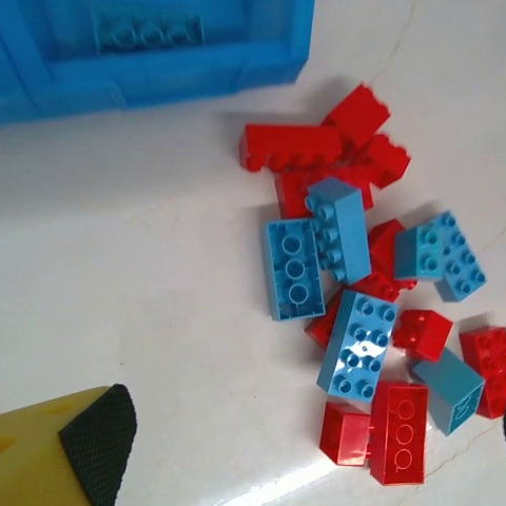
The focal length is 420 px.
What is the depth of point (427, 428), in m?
0.309
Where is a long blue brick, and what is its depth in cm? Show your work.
Pixel: (288, 239)
Opposite edges: (286, 220), (298, 318)
Span in pixels = √((298 - 286)² + (318 - 220)²) = 99 px
Real span ≈ 6.4 cm
Distance = focal length × real span / span in pixels = 420 × 6.4 / 99 = 27.2 cm
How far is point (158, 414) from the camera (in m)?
0.253
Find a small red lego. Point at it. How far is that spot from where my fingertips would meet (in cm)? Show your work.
Where the fingertips would meet: pixel (318, 406), depth ≈ 9.4 cm
Small red lego: pixel (485, 347), depth ≈ 30.8 cm
Ahead = object depth - fingertip depth = 30.8 - 9.4 = 21.4 cm
Right of the fingertips ≈ 12.8 cm
Down from the fingertips ≈ 3.6 cm
Total distance = √(ahead² + right² + down²) = √(21.4² + 12.8² + 3.6²) = 25.2 cm
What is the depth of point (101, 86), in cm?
21.6
